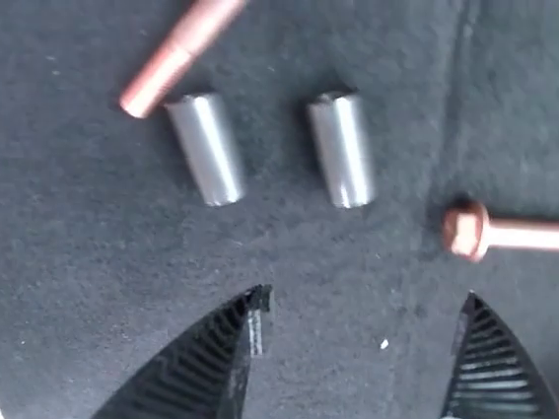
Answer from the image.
Query: Determine the physical width of the twin tube.
Result: Roughly 0.7 inches.
Query: what is distance of the twin tube to the camera
Result: About 6.1 inches from the camera.
Query: What is the length of the twin tube at its widest or tallest, whichever is longer?
Result: Roughly 1.7 inches.
Query: If I'm looking through this camera, how far away is the hex-headed bolt?
Result: Estimated at 7.1 inches.
